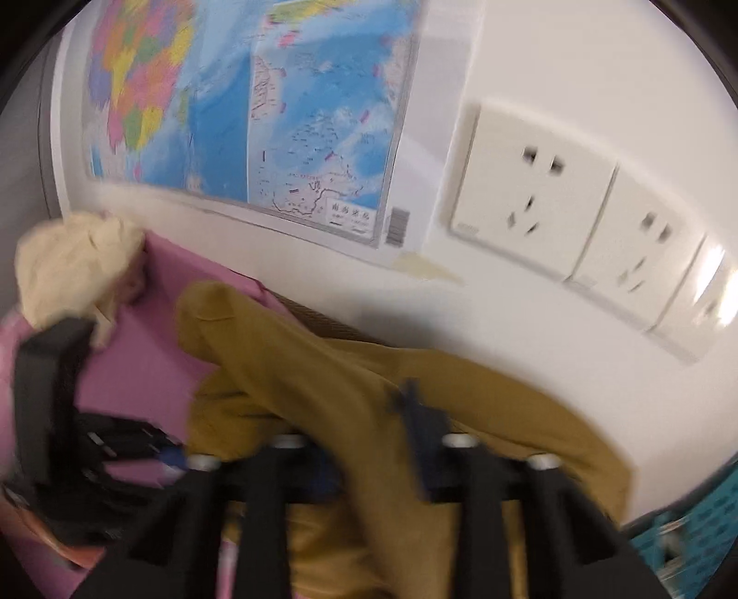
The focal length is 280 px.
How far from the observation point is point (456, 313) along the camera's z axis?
224 mm

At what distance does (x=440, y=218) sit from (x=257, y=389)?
162 millimetres

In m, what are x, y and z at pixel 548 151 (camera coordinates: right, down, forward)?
(0.112, -0.105, 0.128)

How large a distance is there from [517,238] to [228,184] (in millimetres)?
277

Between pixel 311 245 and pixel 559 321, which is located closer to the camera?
pixel 559 321

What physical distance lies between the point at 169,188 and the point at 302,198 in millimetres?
241

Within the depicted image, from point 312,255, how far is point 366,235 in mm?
60

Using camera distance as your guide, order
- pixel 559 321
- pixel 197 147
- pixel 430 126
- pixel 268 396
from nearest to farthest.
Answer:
pixel 268 396 < pixel 430 126 < pixel 559 321 < pixel 197 147

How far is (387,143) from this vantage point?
0.566 feet

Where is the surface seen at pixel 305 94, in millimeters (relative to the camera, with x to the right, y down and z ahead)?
(-50, -178, 168)

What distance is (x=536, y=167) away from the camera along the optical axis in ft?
0.454

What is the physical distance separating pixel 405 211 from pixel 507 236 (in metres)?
0.076

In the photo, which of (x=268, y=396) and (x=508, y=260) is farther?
(x=508, y=260)

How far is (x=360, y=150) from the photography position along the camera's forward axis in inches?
7.20

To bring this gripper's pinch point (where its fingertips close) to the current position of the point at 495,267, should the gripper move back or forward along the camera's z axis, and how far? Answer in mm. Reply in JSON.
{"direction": "forward", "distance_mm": 61}

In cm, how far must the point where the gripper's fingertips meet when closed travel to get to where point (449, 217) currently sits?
13.4

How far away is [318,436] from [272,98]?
0.256 meters

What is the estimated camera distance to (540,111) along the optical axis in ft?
0.377

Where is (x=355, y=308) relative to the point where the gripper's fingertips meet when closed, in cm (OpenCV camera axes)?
(-1.4, -4.7, 13.7)

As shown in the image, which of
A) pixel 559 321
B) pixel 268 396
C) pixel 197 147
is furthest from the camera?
pixel 197 147

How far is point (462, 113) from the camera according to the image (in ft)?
0.458

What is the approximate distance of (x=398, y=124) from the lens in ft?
0.528

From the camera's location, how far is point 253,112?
0.631ft

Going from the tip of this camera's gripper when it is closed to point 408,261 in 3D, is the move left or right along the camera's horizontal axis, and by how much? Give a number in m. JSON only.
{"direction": "right", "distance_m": 0.030}

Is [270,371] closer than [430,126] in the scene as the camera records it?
Yes

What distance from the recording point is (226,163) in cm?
23.6

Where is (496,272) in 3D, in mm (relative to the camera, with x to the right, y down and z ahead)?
(93, -34, 192)
